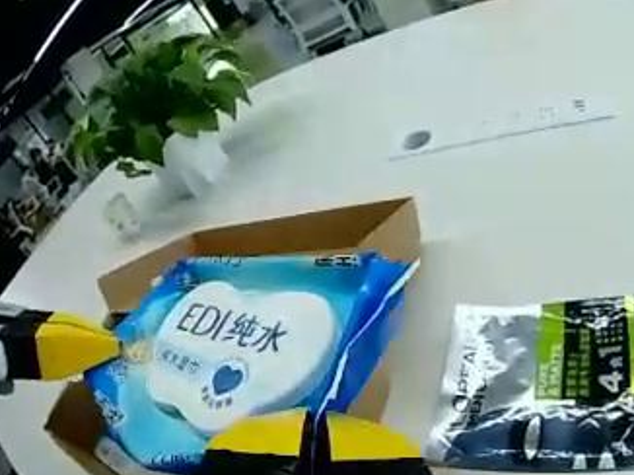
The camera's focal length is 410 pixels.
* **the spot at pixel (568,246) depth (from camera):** 11in
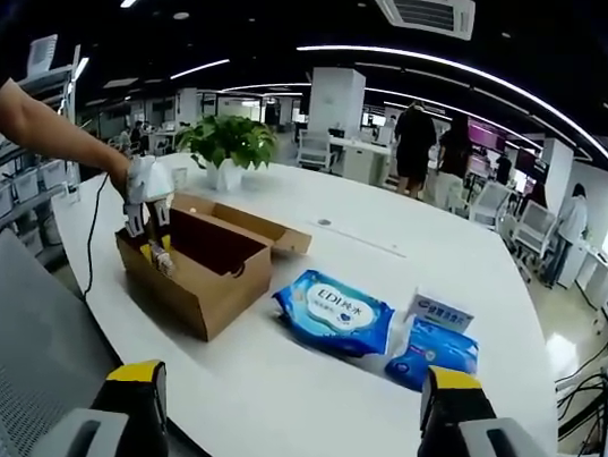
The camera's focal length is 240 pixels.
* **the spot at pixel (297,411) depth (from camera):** 9in
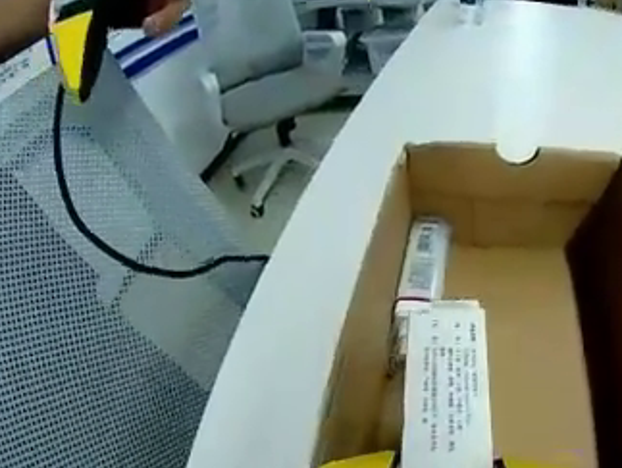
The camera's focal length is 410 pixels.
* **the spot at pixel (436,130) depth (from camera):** 18in
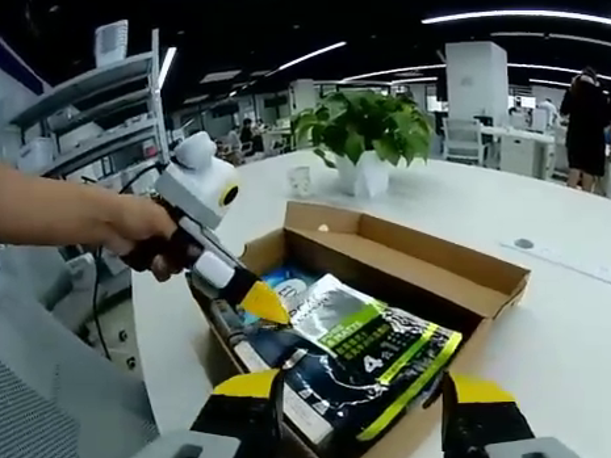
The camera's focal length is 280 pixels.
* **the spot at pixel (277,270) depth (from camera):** 15in
